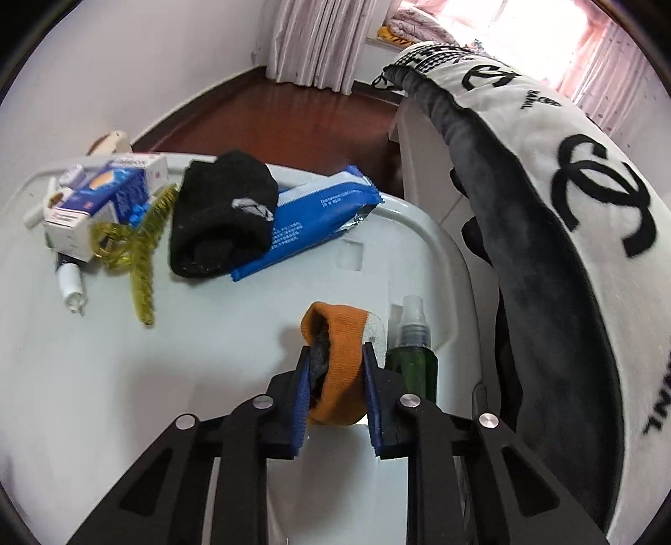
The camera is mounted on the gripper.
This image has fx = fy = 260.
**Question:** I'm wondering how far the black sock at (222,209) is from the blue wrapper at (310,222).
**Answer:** 6 centimetres.

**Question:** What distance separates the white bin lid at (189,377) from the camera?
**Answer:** 12 centimetres.

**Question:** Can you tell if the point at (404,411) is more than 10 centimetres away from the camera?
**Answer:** Nope.

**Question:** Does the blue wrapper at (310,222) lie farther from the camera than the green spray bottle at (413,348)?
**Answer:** Yep.

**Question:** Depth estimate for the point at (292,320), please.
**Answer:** 15 centimetres.

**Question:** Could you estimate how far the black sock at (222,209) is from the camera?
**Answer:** 13 centimetres.

